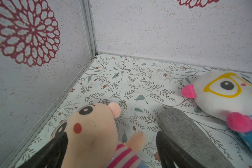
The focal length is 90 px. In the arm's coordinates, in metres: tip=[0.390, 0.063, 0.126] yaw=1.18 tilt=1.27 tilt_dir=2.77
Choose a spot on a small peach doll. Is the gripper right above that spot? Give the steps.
Small peach doll: at (93, 131)
Going straight down, the gripper lands at: (116, 149)
Gap right in the picture ≈ -0.032 m
Gap up in the picture ≈ 0.016 m
Picture right, in the arm's axes = (cos(yaw), sin(yaw)) = (cos(1.18), sin(1.18)) = (0.381, 0.925)
Picture up, in the arm's axes = (-sin(yaw), cos(yaw)) = (-0.925, 0.381)
Move = gap right × picture right + gap up × picture up = -0.032 × (0.381, 0.925) + 0.016 × (-0.925, 0.381) = (-0.027, -0.024) m
New position = tip + move = (0.390, 0.063) + (-0.027, -0.024) = (0.363, 0.039) m
Length of the move = √((-0.027)² + (-0.024)²) = 0.036 m
Lined up (within 0.02 m)? 0.036 ≥ 0.02, so no
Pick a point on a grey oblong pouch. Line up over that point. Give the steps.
Grey oblong pouch: at (189, 138)
Going straight down, the gripper lands at: (116, 149)
Gap right in the picture ≈ 0.125 m
Gap up in the picture ≈ 0.021 m
Picture right, in the arm's axes = (cos(yaw), sin(yaw)) = (cos(1.18), sin(1.18)) = (0.381, 0.925)
Picture up, in the arm's axes = (-sin(yaw), cos(yaw)) = (-0.925, 0.381)
Move = gap right × picture right + gap up × picture up = 0.125 × (0.381, 0.925) + 0.021 × (-0.925, 0.381) = (0.028, 0.124) m
New position = tip + move = (0.390, 0.063) + (0.028, 0.124) = (0.418, 0.187) m
Length of the move = √(0.028² + 0.124²) = 0.127 m
Already lined up (within 0.02 m)? 0.127 ≥ 0.02, so no
